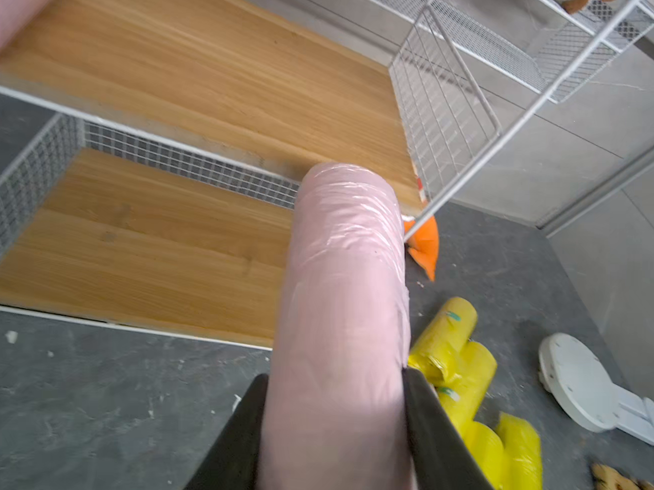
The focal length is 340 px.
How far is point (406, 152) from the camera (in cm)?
26.2
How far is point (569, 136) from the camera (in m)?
0.69
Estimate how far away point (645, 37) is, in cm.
52.9
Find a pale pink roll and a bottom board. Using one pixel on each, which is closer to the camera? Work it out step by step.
Pale pink roll: pixel (336, 458), depth ≈ 6.6 cm
Bottom board: pixel (146, 248), depth ≈ 37.5 cm
Comparison: 6.6 < 37.5
Closer: pale pink roll
